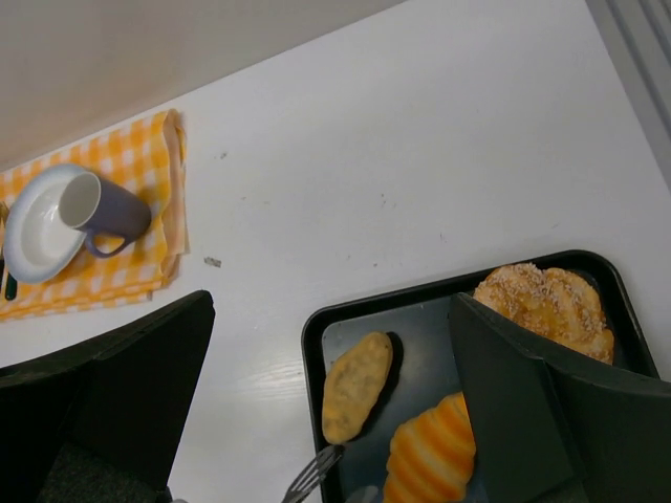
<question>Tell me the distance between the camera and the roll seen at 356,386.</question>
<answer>0.437 metres.</answer>
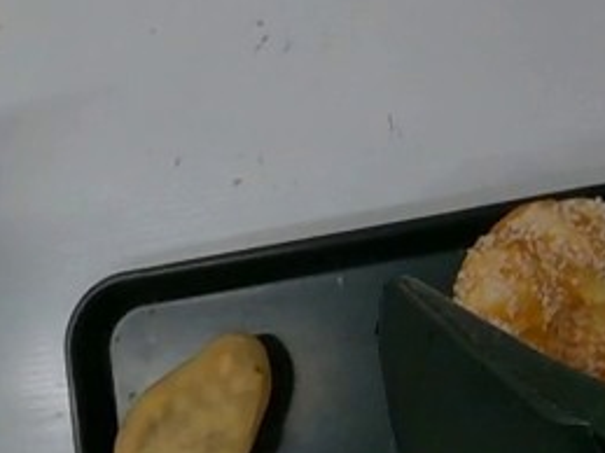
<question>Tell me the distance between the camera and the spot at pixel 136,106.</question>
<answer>0.514 metres.</answer>
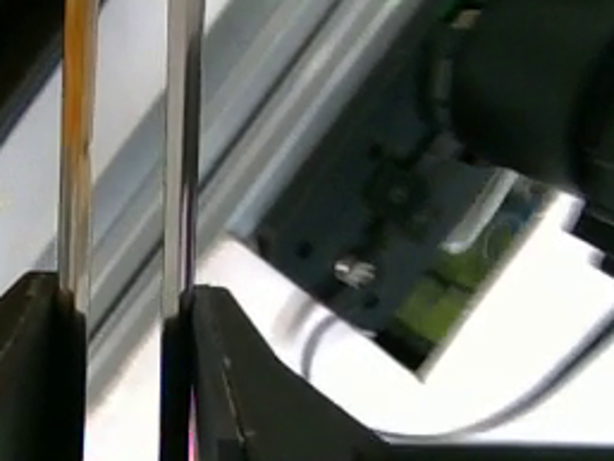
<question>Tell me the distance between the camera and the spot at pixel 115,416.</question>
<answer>0.297 metres.</answer>
